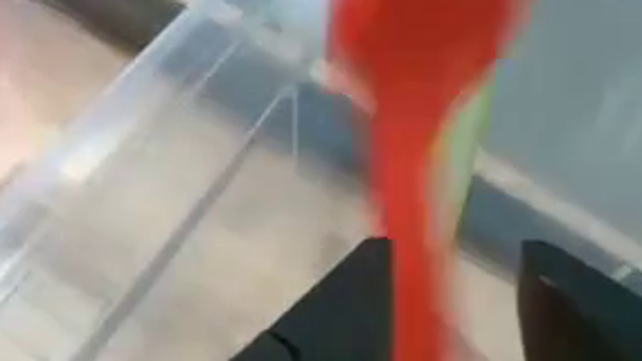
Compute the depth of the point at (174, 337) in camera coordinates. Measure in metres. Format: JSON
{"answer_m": 0.274}
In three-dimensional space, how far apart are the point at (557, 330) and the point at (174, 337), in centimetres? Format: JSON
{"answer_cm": 20.9}
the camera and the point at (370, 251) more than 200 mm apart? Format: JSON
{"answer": false}
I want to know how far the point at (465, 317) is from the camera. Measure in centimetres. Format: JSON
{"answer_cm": 28.5}
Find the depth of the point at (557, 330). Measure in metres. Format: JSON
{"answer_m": 0.085}
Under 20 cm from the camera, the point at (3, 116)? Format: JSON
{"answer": false}
